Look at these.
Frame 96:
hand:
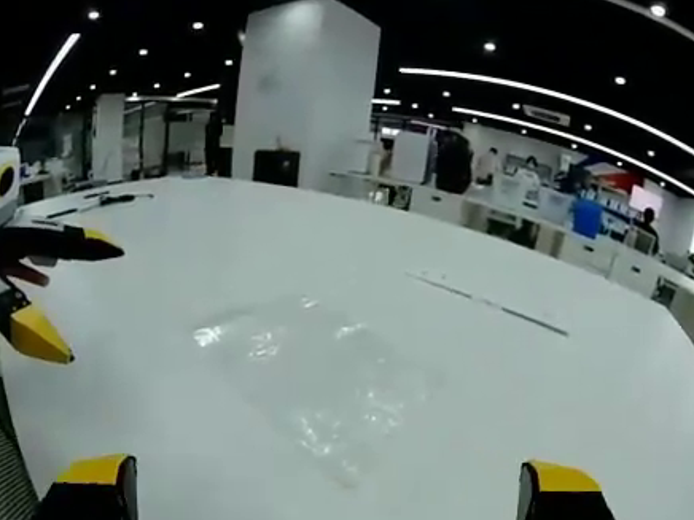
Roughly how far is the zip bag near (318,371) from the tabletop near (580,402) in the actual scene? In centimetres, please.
Approximately 29.7 cm.
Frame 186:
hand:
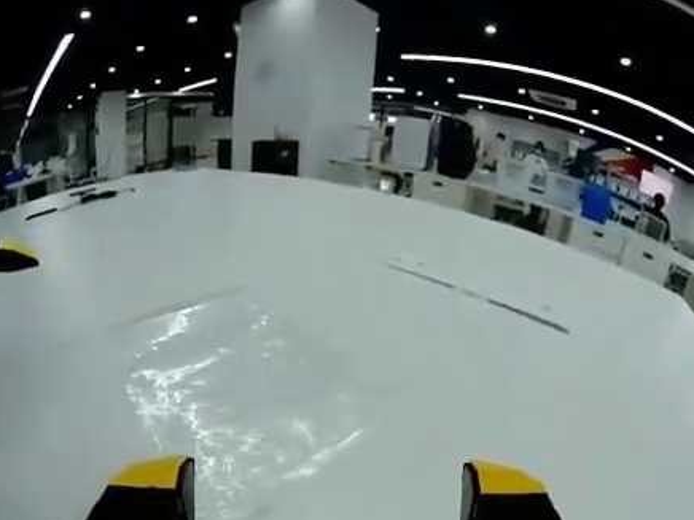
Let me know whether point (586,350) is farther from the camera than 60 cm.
No.
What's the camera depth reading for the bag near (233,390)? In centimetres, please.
Approximately 23.0 cm.
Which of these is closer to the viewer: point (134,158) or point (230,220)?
Point (230,220).
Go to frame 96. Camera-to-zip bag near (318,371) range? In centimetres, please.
Approximately 30.3 cm.
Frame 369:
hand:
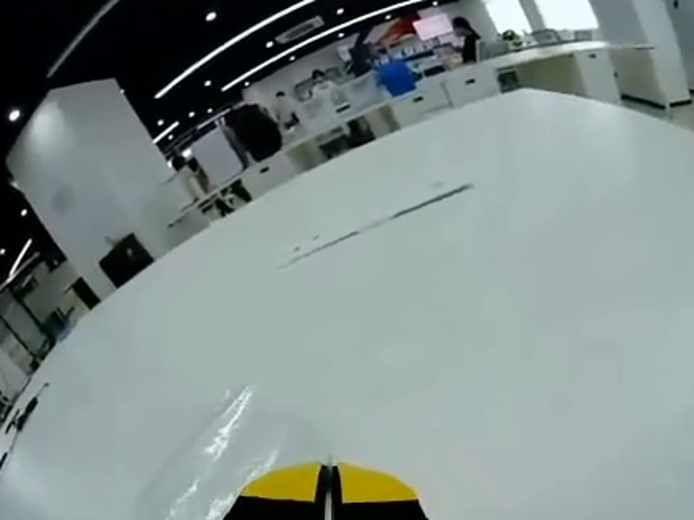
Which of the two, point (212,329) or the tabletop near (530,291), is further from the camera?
Point (212,329).
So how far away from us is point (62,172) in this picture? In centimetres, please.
Approximately 198.8 cm.
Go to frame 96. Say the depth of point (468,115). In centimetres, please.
Approximately 547.5 cm.
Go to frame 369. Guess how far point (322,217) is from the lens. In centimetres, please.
Approximately 59.8 cm.
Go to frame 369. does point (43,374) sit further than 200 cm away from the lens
No.
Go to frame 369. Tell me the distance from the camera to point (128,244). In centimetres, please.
Approximately 221.9 cm.
